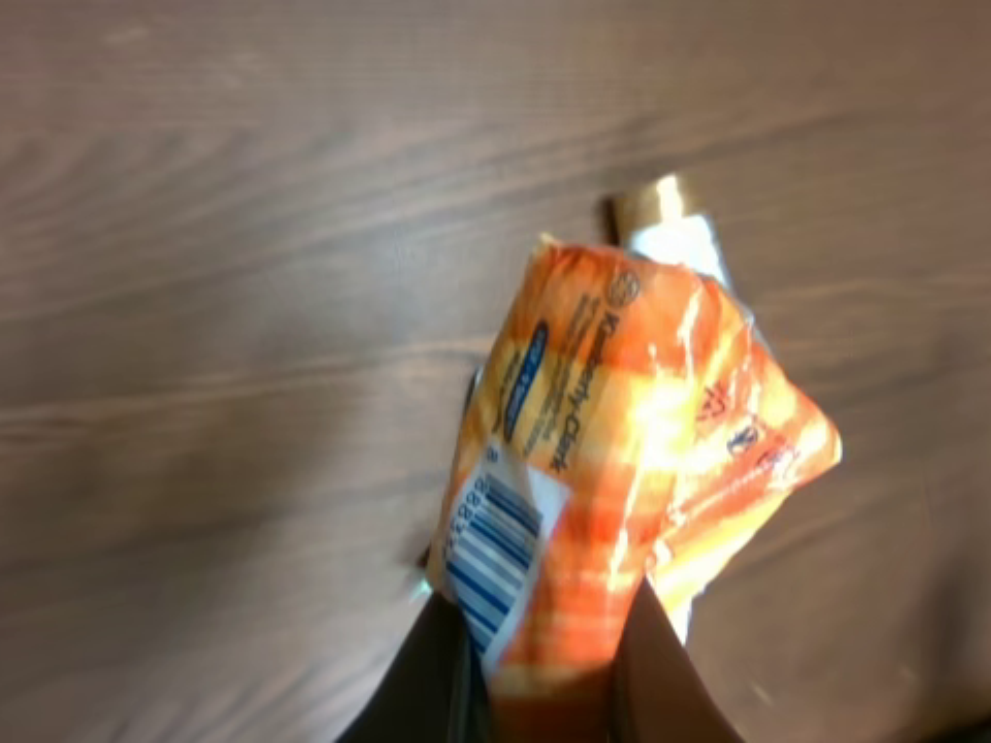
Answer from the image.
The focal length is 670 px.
Input: Estimate the physical length of the barcode from the picture. In cm, please.
Output: 1.7
